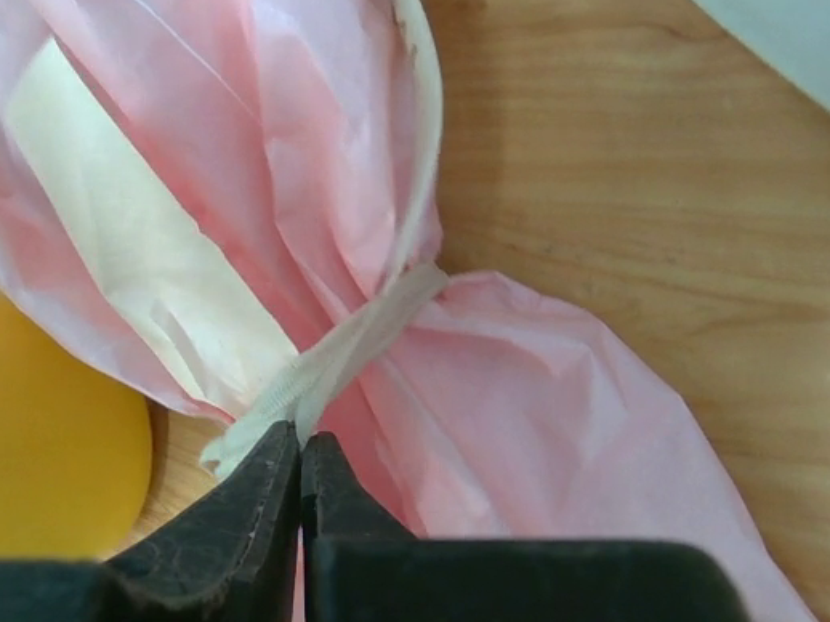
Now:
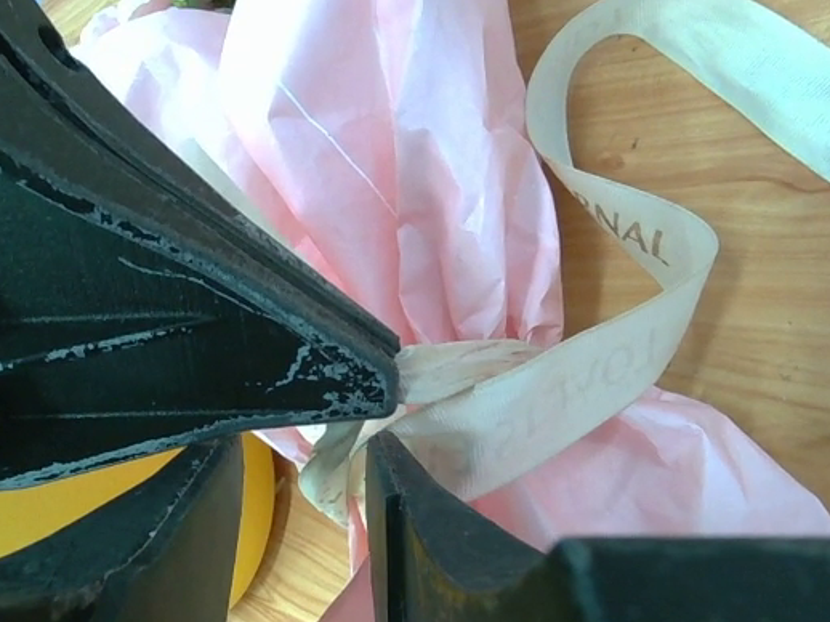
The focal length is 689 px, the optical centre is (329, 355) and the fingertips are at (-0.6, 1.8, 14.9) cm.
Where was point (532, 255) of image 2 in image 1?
[411, 162]
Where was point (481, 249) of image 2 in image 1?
[368, 178]
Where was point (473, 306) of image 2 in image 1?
[360, 238]
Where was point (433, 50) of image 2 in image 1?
out of view
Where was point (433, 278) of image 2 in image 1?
[313, 202]
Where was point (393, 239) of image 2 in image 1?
[259, 153]
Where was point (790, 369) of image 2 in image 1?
[676, 252]
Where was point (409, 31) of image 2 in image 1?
out of view
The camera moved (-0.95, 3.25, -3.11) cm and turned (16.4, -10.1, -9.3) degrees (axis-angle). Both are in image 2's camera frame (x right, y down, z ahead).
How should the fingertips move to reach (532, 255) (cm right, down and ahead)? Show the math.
Same point in image 1: (411, 162)
Lens distortion: small
With the camera's turn undone = (411, 162) rotated by (-16.4, 10.1, 9.3) degrees = (548, 386)
Disparity in y = 386 - 255 = 131 px
Pixels from centre = 386 - 355 = 31 px
Depth = (focal length * move down - pixels from centre * move ahead) / disparity = (689 * 3.25 - 31 * (-3.11)) / 131 = (2239.25 - (-96.41)) / 131 = 2335.66 / 131 = 17.8 cm
Right of the camera = (x - centre x) * depth / focal length = (532 - 329) * 17.8 / 689 = 5.2 cm
Down from the camera = (y - centre y) * depth / focal length = (255 - 355) * 17.8 / 689 = -2.6 cm
From the fingertips = (right, down, depth) - fingertips = (5.2, -2.6, 17.8) - (-0.6, 1.8, 14.9) = (5.8, -4.4, 2.9) cm
Is that point where the fingertips would close? no
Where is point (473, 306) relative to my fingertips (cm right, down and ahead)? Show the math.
Same point in image 1: (360, 238)
Lens distortion: small
With the camera's turn undone = (360, 238) rotated by (-16.4, 10.1, 9.3) degrees = (487, 453)
Disparity in y = 453 - 306 = 147 px
Pixels from centre = 453 - 355 = 98 px
Depth = (focal length * move down - pixels from centre * move ahead) / disparity = (689 * 3.25 - 98 * (-3.11)) / 147 = (2239.25 - (-304.78)) / 147 = 2544.03 / 147 = 17.3 cm
Right of the camera = (x - centre x) * depth / focal length = (473 - 329) * 17.3 / 689 = 3.6 cm
Down from the camera = (y - centre y) * depth / focal length = (306 - 355) * 17.3 / 689 = -1.2 cm
From the fingertips = (right, down, depth) - fingertips = (3.6, -1.2, 17.3) - (-0.6, 1.8, 14.9) = (4.2, -3.0, 2.4) cm
Is that point where the fingertips would close? no
